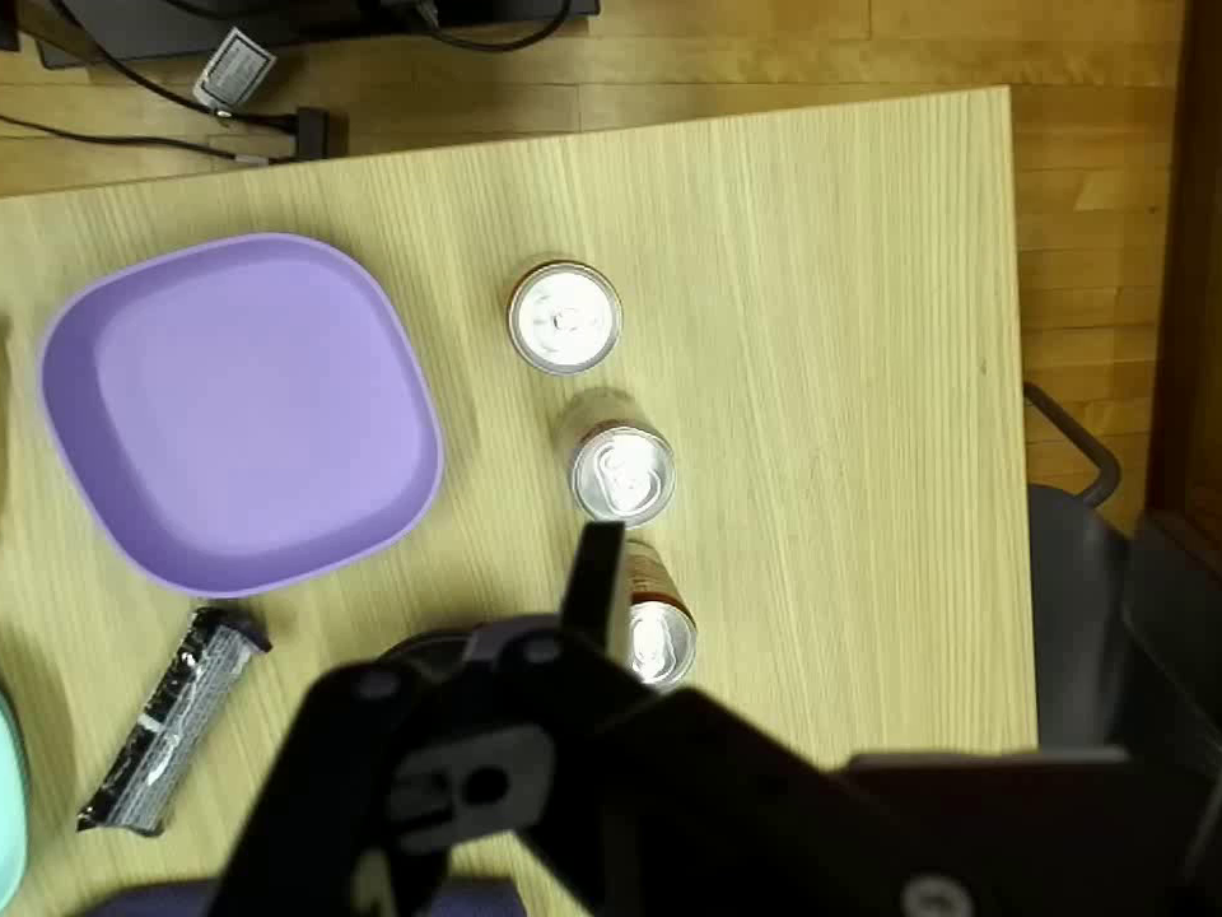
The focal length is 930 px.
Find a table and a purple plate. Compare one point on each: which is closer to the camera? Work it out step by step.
Table: at (849, 420), depth: about 60.6 cm
Purple plate: at (245, 409), depth: about 51.9 cm
Comparison: 51.9 < 60.6
Answer: purple plate
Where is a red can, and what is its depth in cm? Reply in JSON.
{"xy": [661, 642], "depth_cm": 49.7}
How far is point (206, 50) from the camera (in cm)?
104.4
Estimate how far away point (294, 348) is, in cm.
51.8
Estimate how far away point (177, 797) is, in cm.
56.2
